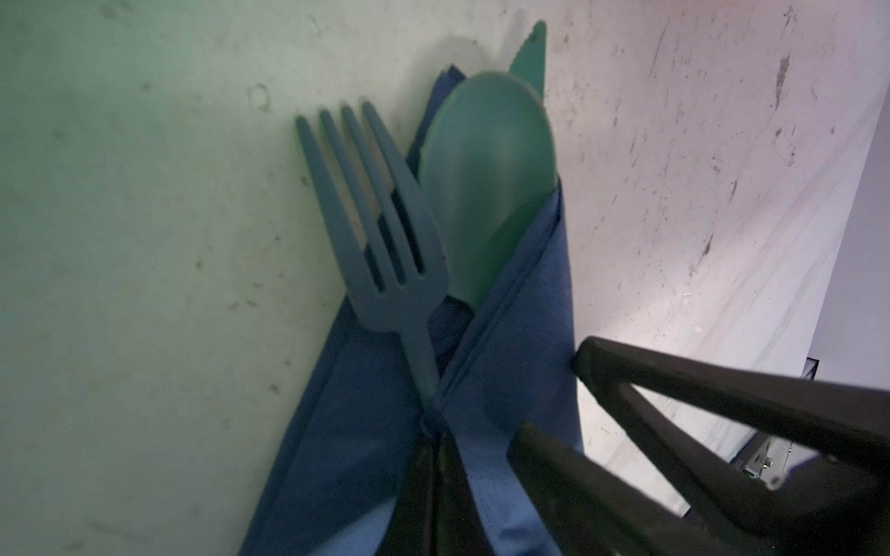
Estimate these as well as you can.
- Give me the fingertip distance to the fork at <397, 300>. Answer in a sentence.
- The distance separating the fork at <397, 300> from the fingertips is 5.3 centimeters.
